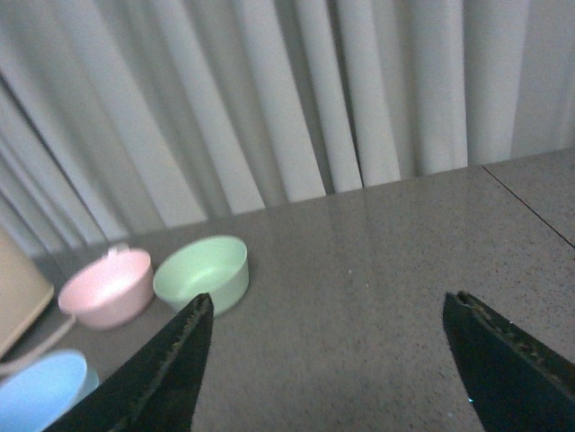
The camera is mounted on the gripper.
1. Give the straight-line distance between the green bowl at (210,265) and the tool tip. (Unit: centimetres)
40.8 centimeters
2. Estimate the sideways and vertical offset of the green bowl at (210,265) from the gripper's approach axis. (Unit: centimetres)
left 11.5 centimeters and down 23.0 centimeters
